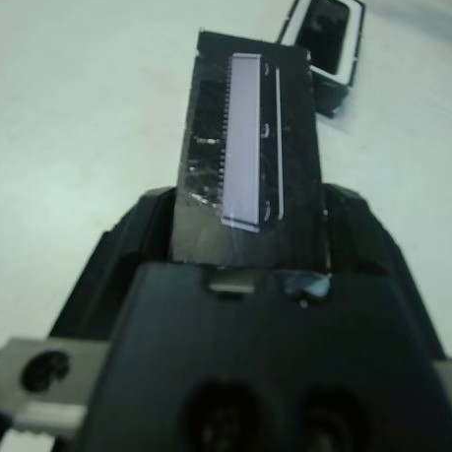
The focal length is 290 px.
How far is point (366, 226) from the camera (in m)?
0.085
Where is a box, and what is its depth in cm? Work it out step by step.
Pixel: (249, 191)
Edges: (184, 146), (318, 157)
Size in the image = sqrt((318 - 184)^2 + (157 - 146)^2) = 134 px
Actual size ≈ 4.7 cm
Distance from the camera = focal length * actual size / size in the image = 290 * 4.7 / 134 = 10.2 cm
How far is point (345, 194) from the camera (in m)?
0.097
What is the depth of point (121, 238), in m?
0.078
